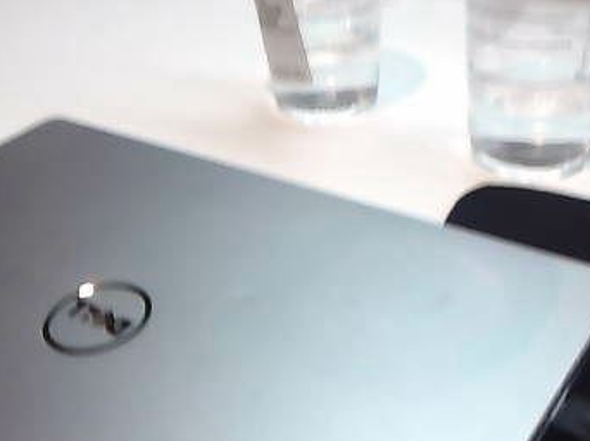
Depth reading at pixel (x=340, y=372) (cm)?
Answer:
From the look of it, pixel (x=340, y=372) is 25.8 centimeters from the camera.
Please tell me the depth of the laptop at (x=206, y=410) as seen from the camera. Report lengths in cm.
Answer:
From where the picture was taken, the laptop at (x=206, y=410) is about 25.1 centimeters away.
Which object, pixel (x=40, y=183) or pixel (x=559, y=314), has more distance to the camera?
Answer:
Of pixel (x=40, y=183) and pixel (x=559, y=314), the one with the larger depth is pixel (x=40, y=183).
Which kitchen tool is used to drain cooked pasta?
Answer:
A colander
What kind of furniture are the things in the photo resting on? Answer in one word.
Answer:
Table
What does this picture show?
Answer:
It shows a closed grey Dell laptop on a white table with two clear glasses behind it.
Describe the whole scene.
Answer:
A closed silver-grey laptop with a Dell logo on its lid fills most of the view, resting on a white table. Two clear glasses stand behind it, and a dark object with a rounded corner sticks out from behind its right side. The picture is somewhat blurry.
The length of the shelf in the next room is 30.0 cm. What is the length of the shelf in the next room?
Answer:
30.0 cm
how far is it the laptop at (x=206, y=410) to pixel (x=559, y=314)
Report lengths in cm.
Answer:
The actual distance between the laptop at (x=206, y=410) and pixel (x=559, y=314) is close to 12.6 centimeters.
